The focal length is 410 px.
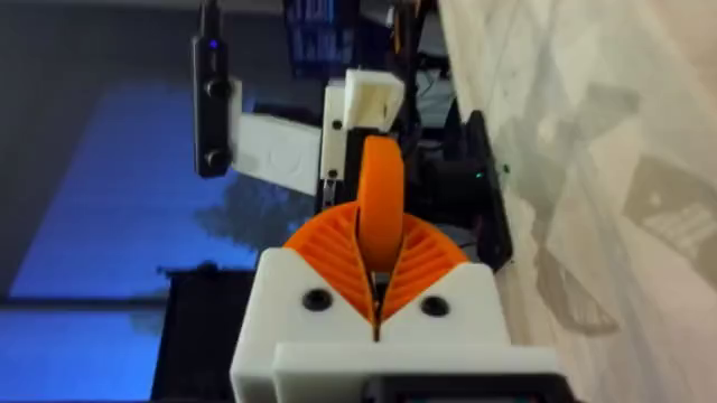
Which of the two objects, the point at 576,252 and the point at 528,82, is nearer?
the point at 576,252

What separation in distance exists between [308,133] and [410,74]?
0.592m

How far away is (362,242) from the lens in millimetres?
176

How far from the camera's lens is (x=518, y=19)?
1.372ft

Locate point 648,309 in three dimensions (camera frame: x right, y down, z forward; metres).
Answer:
(0.167, 0.067, 0.239)

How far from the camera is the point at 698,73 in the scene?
0.211m

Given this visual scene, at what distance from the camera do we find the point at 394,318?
0.137 m

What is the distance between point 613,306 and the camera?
269 millimetres

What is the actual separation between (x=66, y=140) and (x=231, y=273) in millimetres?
1599

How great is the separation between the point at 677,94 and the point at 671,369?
150 mm

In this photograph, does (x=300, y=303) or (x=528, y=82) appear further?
(x=528, y=82)

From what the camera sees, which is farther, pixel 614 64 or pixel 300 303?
pixel 614 64

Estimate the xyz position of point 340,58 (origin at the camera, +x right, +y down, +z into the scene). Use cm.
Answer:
(-12.6, -74.3, 222.4)

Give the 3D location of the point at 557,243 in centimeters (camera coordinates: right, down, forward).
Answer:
(16.0, 4.0, 33.7)

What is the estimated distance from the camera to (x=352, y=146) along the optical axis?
1.014ft

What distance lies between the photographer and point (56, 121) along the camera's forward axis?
2.571 m

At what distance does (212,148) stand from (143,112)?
8.820 feet

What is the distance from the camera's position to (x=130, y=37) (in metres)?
2.917

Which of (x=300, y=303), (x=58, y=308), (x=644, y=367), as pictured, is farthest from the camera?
(x=58, y=308)

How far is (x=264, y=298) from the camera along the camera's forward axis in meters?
0.139

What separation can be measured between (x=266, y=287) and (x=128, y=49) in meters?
3.335

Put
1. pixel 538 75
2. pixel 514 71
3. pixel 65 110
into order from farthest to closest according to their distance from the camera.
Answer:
pixel 65 110 > pixel 514 71 > pixel 538 75

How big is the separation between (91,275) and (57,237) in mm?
315
